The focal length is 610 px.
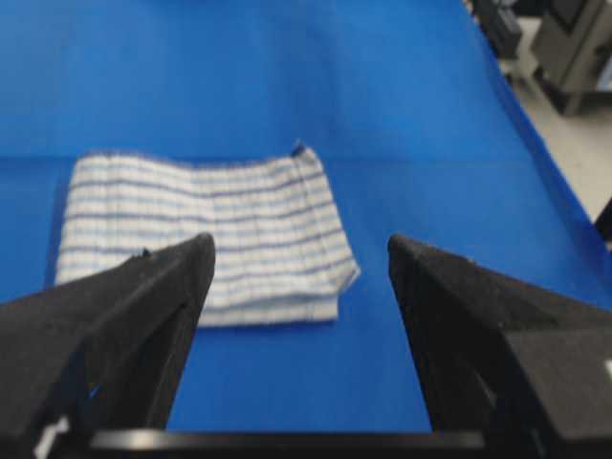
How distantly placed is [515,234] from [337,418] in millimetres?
208

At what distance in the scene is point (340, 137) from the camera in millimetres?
512

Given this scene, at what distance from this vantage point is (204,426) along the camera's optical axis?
33.1 cm

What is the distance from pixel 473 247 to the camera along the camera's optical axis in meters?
0.443

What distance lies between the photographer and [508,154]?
518 millimetres

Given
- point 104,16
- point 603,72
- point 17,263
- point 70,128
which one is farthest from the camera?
point 603,72

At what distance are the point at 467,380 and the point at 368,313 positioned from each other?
267 mm

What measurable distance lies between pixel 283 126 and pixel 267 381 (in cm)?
23.5

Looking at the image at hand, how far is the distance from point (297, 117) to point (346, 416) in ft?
0.886

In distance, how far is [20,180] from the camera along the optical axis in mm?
437

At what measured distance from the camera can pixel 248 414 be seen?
33.9 centimetres

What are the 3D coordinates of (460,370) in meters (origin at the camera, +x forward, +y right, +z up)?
(0.130, 0.035, -0.031)

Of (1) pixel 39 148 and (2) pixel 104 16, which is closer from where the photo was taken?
(1) pixel 39 148

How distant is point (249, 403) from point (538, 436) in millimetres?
276

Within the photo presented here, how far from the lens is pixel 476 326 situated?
10.1cm

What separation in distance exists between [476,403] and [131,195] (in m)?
0.334

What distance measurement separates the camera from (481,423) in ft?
0.395

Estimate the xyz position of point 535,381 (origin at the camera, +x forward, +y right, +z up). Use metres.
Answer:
(0.087, 0.034, -0.022)

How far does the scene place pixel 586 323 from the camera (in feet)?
0.313

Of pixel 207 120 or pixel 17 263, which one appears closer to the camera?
pixel 17 263

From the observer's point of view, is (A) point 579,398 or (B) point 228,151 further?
(B) point 228,151

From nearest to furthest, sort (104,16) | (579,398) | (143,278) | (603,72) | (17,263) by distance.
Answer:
1. (579,398)
2. (143,278)
3. (17,263)
4. (104,16)
5. (603,72)

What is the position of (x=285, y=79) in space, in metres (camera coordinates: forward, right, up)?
(0.557, -0.009, 0.134)
